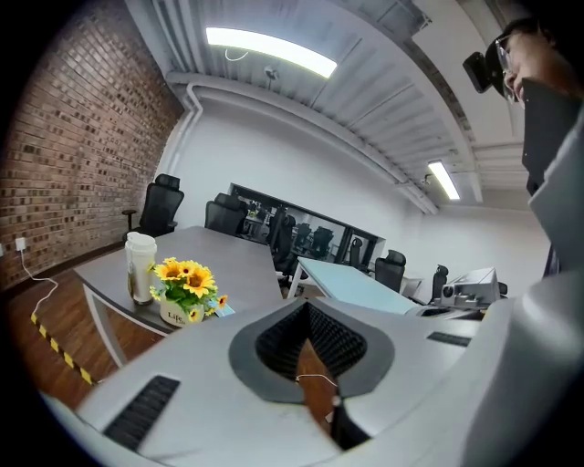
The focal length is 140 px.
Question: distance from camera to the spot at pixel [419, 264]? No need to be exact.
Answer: approx. 2.50 m

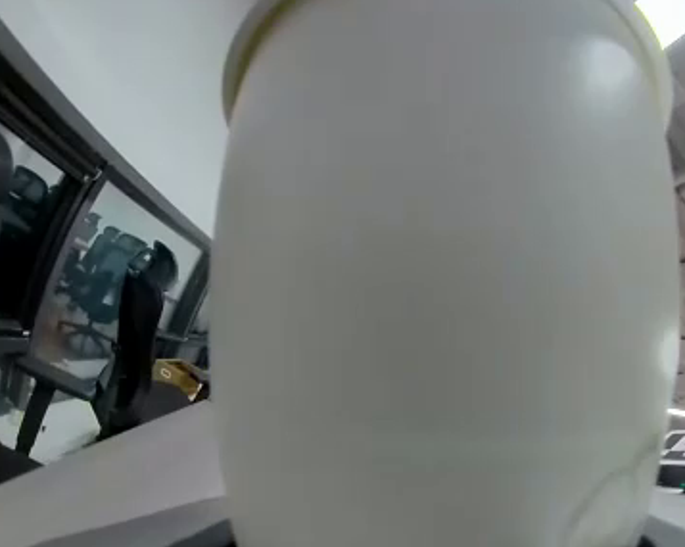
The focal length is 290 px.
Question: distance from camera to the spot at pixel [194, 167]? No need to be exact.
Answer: approx. 1.54 m

